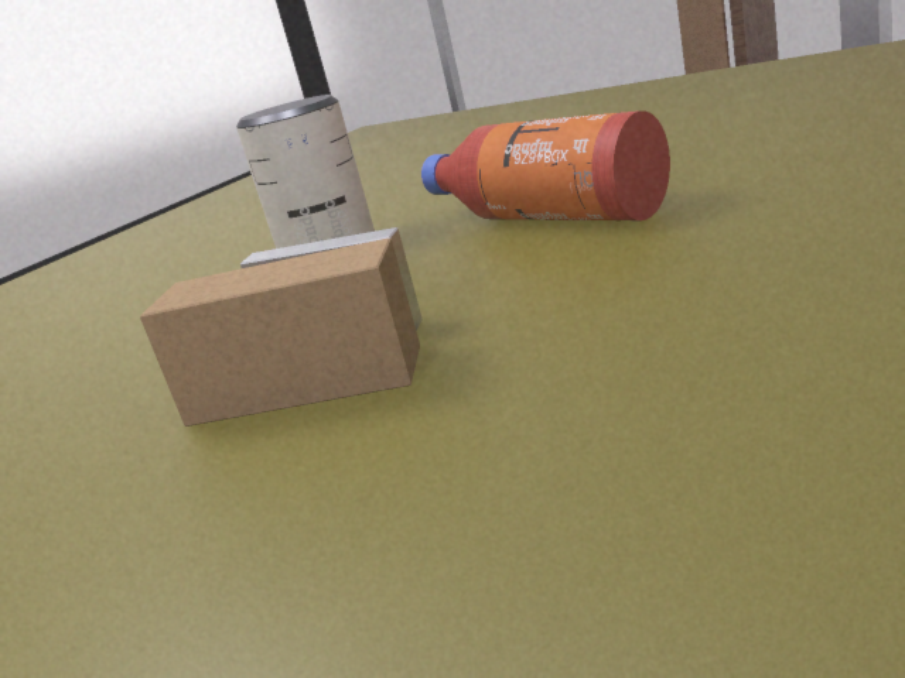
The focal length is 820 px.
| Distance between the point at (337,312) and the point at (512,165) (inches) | 8.6 inches |
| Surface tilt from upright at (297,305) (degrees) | 0° |
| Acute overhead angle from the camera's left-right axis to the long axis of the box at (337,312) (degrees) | 3° |
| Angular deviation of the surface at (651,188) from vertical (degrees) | 0° |
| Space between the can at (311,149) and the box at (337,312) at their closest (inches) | 6.9 inches |
